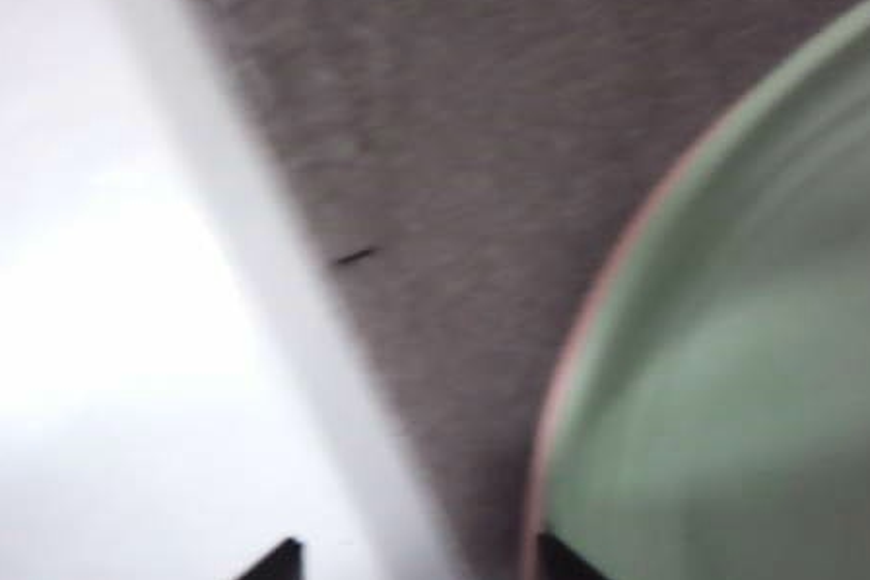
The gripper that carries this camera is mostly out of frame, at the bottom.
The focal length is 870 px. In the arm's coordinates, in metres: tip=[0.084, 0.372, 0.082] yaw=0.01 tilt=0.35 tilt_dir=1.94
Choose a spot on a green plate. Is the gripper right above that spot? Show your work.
Green plate: at (781, 435)
Where the gripper would land: (454, 489)
Offset right in the picture ≈ 0.062 m
Offset up in the picture ≈ 0.013 m
Picture right, in the arm's axes = (cos(yaw), sin(yaw)) = (cos(0.01), sin(0.01)) = (1.000, 0.010)
Picture up, in the arm's axes = (-sin(yaw), cos(yaw)) = (-0.010, 1.000)
Move = offset right · picture right + offset up · picture up = 0.062 · (1.000, 0.010) + 0.013 · (-0.010, 1.000) = (0.062, 0.014) m
Goal = tip + move = (0.084, 0.372) + (0.062, 0.014) = (0.146, 0.386) m
Length of the move = √(0.062² + 0.014²) = 0.064 m
Lined up (within 0.02 m)? 0.064 ≥ 0.02, so no
